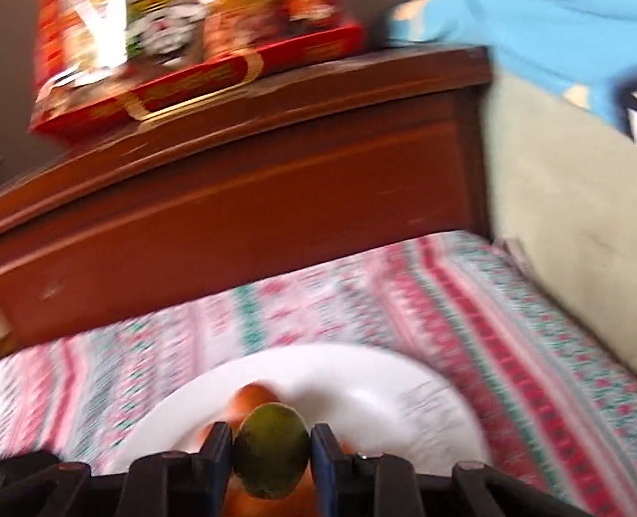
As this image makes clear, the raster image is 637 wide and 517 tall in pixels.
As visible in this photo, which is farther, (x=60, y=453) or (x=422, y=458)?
(x=60, y=453)

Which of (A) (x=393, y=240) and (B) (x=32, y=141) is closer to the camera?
(A) (x=393, y=240)

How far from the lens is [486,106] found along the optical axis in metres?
0.349

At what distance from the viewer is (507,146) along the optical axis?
1.106 ft

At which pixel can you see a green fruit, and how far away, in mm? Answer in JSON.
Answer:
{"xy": [272, 451], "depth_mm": 128}

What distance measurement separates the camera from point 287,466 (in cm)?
12.8

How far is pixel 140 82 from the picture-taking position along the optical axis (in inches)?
19.00

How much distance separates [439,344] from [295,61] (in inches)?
14.15

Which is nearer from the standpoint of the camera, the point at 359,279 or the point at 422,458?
the point at 422,458

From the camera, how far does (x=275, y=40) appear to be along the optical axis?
0.477 m

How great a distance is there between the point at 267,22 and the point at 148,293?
0.321 meters

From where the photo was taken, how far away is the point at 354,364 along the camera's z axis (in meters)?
0.272

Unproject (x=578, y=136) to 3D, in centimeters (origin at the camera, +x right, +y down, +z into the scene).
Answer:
(15.4, -7.7, 23.8)

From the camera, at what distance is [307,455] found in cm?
13.2

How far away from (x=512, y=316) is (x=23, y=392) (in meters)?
0.397

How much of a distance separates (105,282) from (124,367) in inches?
2.94

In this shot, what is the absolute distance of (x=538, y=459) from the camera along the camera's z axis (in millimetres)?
190

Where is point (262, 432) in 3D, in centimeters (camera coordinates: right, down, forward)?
(-1.6, 5.1, 13.0)
